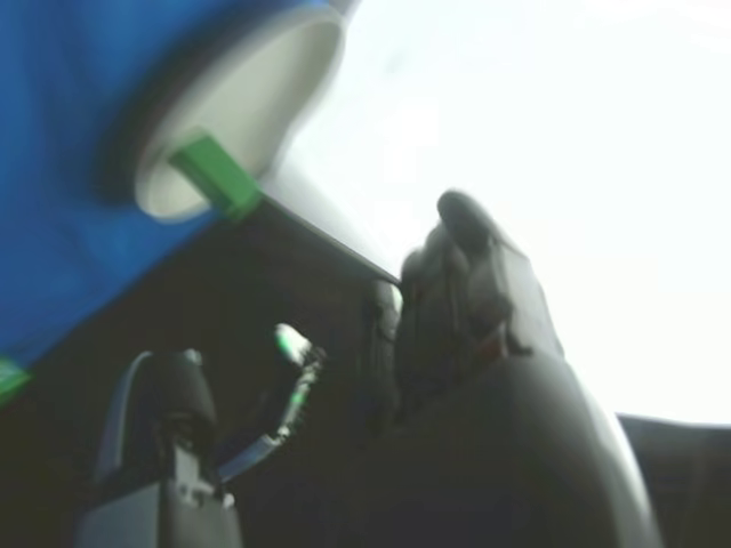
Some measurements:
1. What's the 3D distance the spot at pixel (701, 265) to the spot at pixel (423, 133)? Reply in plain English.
Close to 370 mm.
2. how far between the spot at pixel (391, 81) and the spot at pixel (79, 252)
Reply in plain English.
Roughly 345 mm in a straight line.
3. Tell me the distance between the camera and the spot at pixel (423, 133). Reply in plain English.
About 452 mm.
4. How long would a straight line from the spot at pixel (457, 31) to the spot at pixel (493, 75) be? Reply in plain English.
Close to 56 mm.
